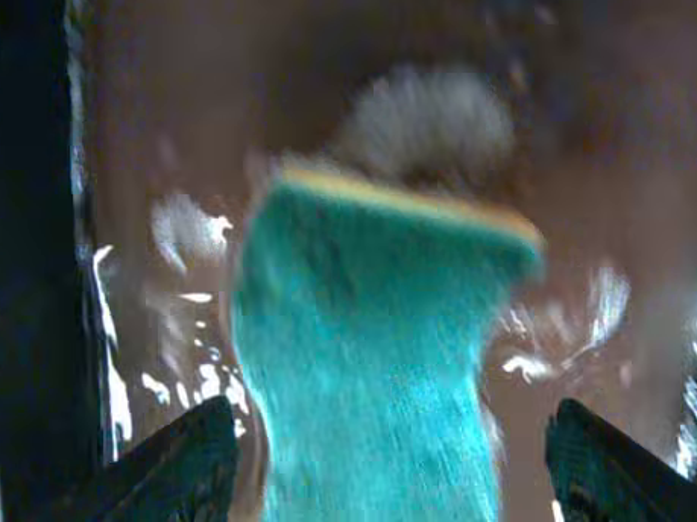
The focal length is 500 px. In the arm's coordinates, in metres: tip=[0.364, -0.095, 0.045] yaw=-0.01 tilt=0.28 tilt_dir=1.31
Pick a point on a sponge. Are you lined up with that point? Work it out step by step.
Sponge: at (380, 272)
Where the gripper would land: (378, 342)
Gap right in the image ≈ 0.001 m
Gap up in the image ≈ 0.019 m
Image right, in the arm's axes = (cos(yaw), sin(yaw)) = (cos(-0.01), sin(-0.01)) = (1.000, -0.010)
Image up, in the arm's axes = (-sin(yaw), cos(yaw)) = (0.010, 1.000)
Move = gap right × image right + gap up × image up = 0.001 × (1.000, -0.010) + 0.019 × (0.010, 1.000) = (0.001, 0.019) m
New position = tip + move = (0.364, -0.095) + (0.001, 0.019) = (0.365, -0.076) m
Length of the move = √(0.001² + 0.019²) = 0.019 m
Lined up (within 0.02 m)? 0.019 < 0.02, so yes
